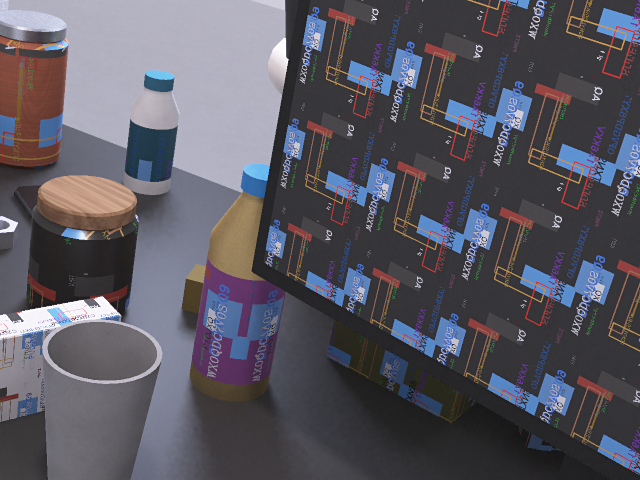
[request] distance camera the bottle at 237,304
[reply] Around 70.0 cm
[request] Estimate the distance between the camera and the jar at 31,88.
[reply] Around 100.0 cm
[request] I need to know: is the spot at pixel 330,248 nearer the camera than the spot at pixel 546,463 is? (yes/no)
[reply] Yes
[request] the spot at pixel 261,425 or the spot at pixel 609,97 nearer to camera
[reply] The spot at pixel 609,97
[request] For the spot at pixel 295,307 and the spot at pixel 519,138, how much farther from the camera is the first?
[reply] Around 37.5 cm
[request] Estimate depth: the spot at pixel 522,155.
[reply] Around 50.7 cm
[request] From the jar at 31,88, how far is the spot at pixel 330,248?
[reply] Around 52.1 cm
